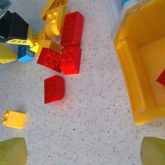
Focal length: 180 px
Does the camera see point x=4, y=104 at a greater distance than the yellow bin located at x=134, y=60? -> yes
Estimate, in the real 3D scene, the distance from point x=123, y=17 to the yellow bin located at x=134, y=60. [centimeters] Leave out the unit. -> 5.4
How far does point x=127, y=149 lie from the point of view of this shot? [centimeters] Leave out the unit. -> 23.9
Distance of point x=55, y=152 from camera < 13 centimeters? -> no
